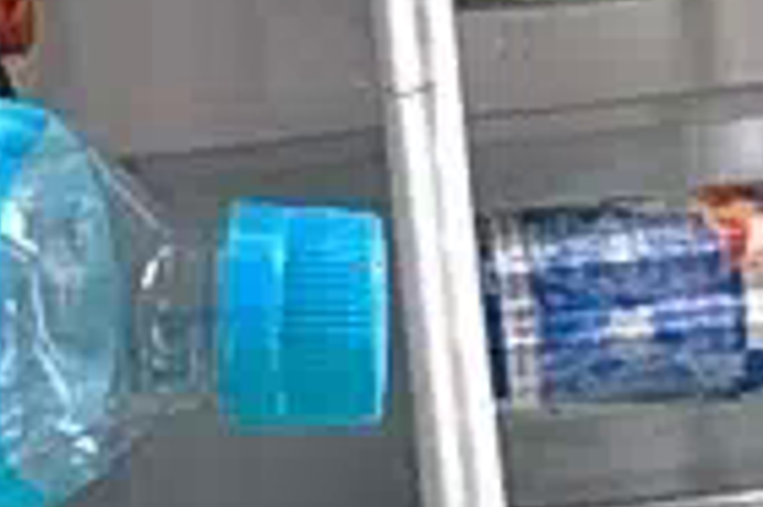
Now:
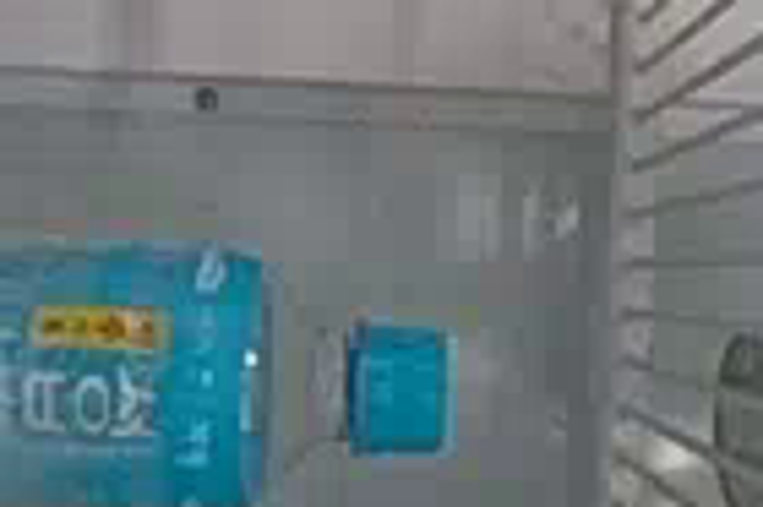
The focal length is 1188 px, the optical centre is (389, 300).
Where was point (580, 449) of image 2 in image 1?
hidden
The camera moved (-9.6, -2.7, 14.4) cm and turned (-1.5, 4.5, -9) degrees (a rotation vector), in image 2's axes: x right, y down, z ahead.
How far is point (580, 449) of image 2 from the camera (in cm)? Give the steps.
Match in image 1: hidden, so can't triangulate
Depth ≈ 42.7 cm
